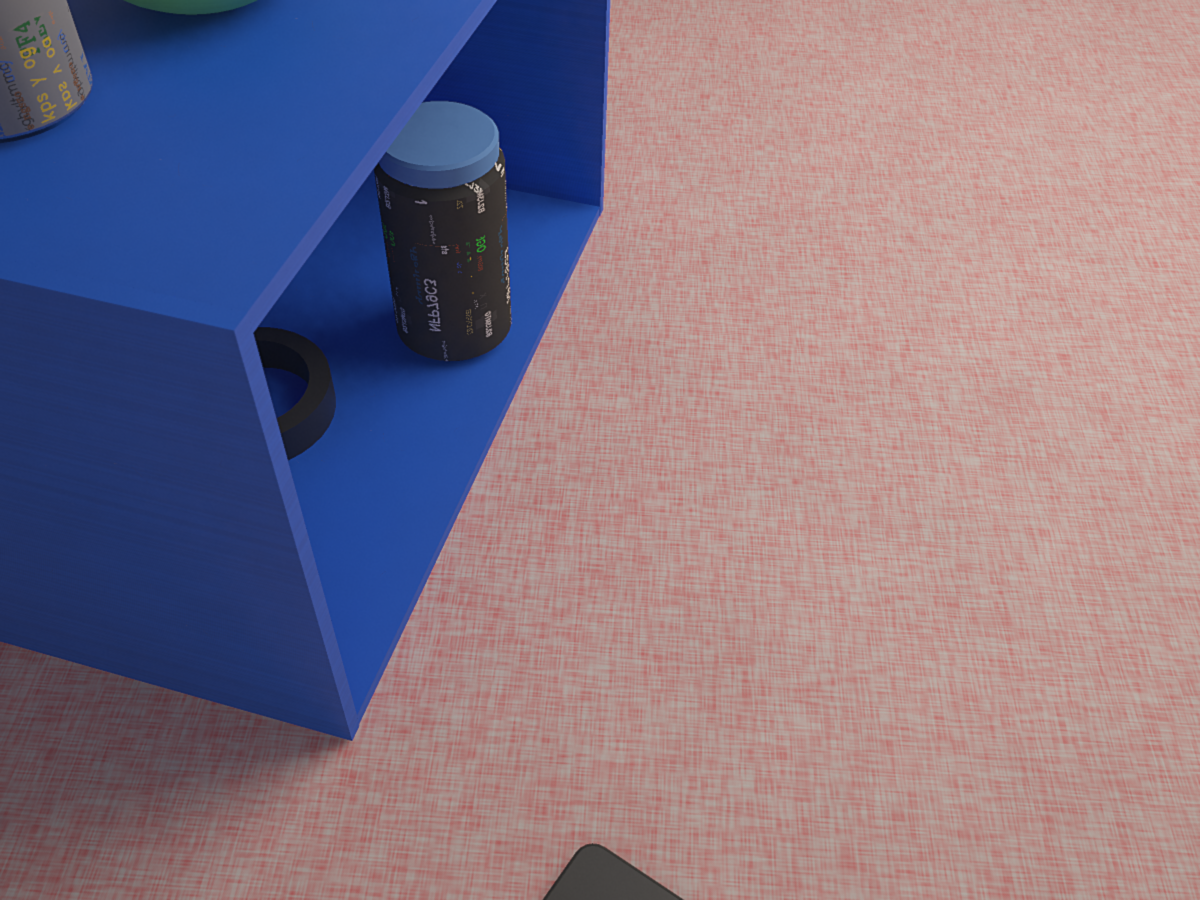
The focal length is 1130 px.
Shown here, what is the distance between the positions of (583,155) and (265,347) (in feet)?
0.90

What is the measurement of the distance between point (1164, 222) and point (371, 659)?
688mm

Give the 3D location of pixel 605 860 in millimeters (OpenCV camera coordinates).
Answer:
(3, 189, 519)

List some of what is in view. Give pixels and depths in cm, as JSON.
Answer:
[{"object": "jar", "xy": [446, 232], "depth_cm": 65.2}]

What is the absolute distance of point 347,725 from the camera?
552 mm

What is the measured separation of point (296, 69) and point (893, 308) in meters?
0.47

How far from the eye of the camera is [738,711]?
58.1 cm

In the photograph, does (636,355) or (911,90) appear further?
(911,90)

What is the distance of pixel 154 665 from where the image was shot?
22.22 inches

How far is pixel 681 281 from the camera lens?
811 millimetres

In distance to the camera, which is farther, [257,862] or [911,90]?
[911,90]

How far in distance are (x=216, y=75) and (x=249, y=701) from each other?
0.978 ft

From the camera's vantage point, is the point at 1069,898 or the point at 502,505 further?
the point at 502,505

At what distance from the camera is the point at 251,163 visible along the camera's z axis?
422 millimetres

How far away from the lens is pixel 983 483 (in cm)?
69.0

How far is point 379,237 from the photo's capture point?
82.1 centimetres

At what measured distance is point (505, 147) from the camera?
83.8 centimetres

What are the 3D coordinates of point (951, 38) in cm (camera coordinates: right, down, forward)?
(33.0, -38.6, 105.8)
